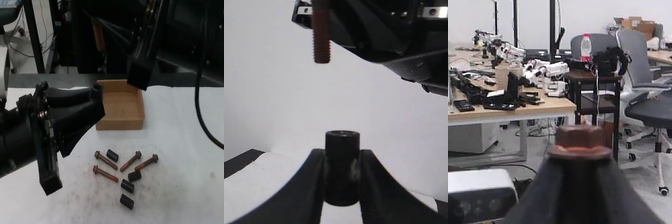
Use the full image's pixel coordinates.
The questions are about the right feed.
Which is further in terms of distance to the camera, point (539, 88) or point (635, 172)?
point (635, 172)

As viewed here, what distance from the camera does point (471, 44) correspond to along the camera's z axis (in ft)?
12.667

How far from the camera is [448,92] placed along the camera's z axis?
1.828 meters

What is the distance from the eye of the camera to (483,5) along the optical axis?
3817mm

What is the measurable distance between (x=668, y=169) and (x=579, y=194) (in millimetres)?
2827

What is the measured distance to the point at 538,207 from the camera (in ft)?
0.288

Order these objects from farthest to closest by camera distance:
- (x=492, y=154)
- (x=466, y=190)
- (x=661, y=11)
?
(x=661, y=11)
(x=492, y=154)
(x=466, y=190)

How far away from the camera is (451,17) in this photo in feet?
12.432

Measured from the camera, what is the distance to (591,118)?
7.895 ft

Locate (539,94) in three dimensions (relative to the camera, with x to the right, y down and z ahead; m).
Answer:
(-0.110, -0.090, 1.957)

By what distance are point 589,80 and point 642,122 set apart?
26.07 inches

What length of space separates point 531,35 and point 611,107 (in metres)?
2.106

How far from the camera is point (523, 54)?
108.46 inches

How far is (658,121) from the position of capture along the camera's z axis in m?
2.399

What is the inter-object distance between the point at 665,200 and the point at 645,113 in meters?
0.558

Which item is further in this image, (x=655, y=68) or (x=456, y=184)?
(x=655, y=68)

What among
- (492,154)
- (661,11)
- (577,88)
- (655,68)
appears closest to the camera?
(577,88)

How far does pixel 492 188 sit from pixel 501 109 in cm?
148.0

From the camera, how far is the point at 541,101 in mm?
1865

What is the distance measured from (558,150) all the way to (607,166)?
0.051ft

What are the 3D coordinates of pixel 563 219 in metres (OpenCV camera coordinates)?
(0.001, 0.031, 0.110)

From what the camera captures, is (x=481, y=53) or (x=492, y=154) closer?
(x=492, y=154)

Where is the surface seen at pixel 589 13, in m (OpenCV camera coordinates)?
(0.328, -1.116, 4.118)
